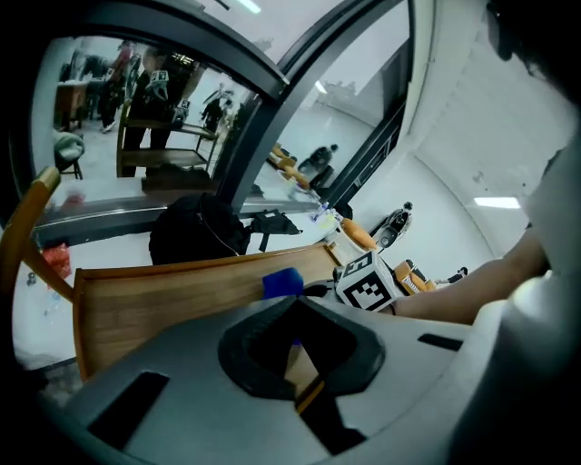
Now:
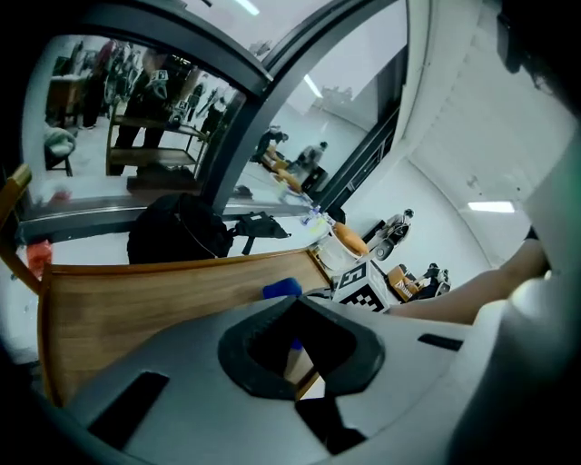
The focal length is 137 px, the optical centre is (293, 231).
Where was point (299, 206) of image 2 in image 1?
[307, 203]
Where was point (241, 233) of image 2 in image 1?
[257, 231]
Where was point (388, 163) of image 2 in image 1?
[394, 158]
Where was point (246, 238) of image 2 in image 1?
[261, 235]
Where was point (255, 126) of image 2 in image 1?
[272, 128]
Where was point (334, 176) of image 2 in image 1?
[341, 173]
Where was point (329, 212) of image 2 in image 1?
[336, 208]
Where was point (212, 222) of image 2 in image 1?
[232, 220]
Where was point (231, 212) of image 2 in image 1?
[246, 211]
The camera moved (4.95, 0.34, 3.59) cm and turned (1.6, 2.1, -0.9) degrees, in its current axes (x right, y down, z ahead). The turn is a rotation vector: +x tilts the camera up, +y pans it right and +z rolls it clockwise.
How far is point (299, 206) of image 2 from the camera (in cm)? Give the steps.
Same point in image 1: (307, 203)
Lens distortion: small
Corrected for the turn = (307, 203) rotated by (-1.6, -2.1, 0.9) degrees = (302, 207)
Parallax in x = 302 - 299 = 3 px, too small to triangulate
Depth ≈ 165.9 cm
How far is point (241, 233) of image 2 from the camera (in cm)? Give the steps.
Same point in image 1: (257, 231)
Lens distortion: small
Corrected for the turn = (257, 231) rotated by (-1.6, -2.1, 0.9) degrees = (252, 234)
Parallax in x = 252 - 241 = 11 px
Pixels from centre = 252 - 293 = -41 px
Depth = (focal length × move right - pixels from centre × move ahead) / parallax = (137 × 4.95 - (-41) × 3.59) / 11 = (678.15 - (-147.19)) / 11 = 825.34 / 11 = 75.0 cm
